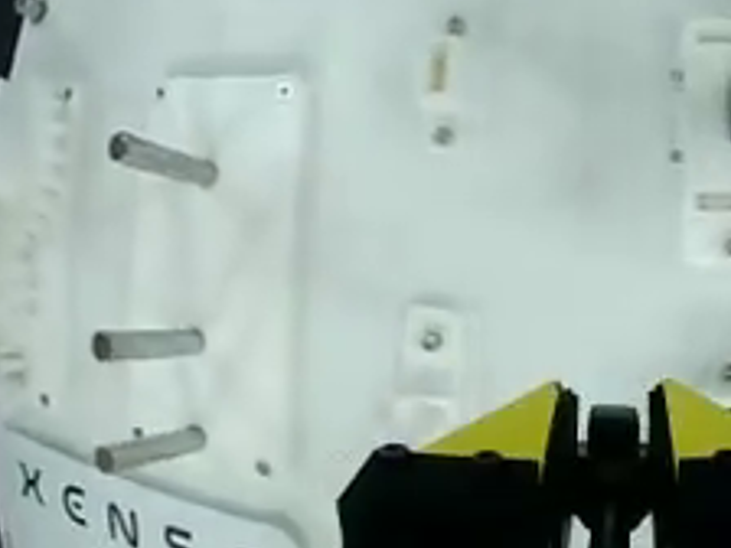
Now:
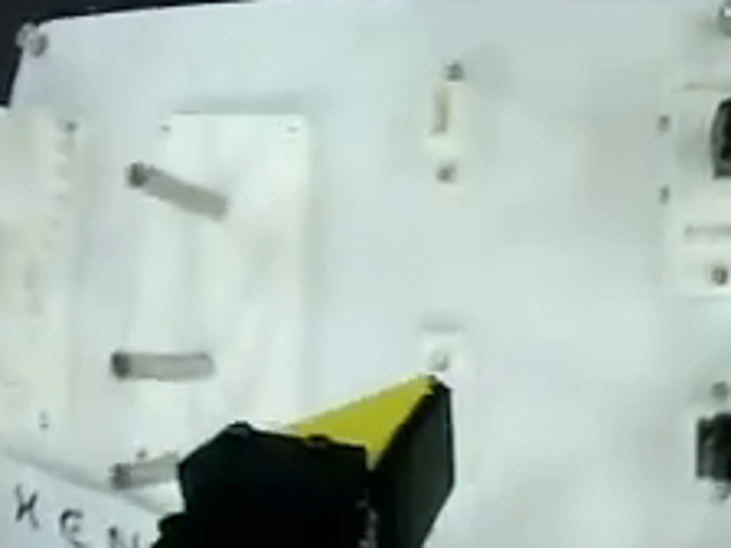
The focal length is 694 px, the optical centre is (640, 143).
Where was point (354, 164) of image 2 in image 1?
[348, 126]
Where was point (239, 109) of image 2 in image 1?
[233, 70]
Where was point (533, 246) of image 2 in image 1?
[536, 214]
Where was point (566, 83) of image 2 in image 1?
[573, 37]
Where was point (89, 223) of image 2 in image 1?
[85, 194]
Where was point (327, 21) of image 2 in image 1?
out of view
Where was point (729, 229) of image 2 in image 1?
out of view
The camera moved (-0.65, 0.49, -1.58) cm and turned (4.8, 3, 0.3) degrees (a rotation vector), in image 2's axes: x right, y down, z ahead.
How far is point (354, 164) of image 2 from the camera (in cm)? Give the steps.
Match in image 1: (348, 126)
Lens distortion: too large to triangulate
Depth by eye: about 19.6 cm
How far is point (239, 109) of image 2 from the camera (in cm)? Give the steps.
Match in image 1: (233, 70)
Lens distortion: too large to triangulate
Depth by eye: about 20.0 cm
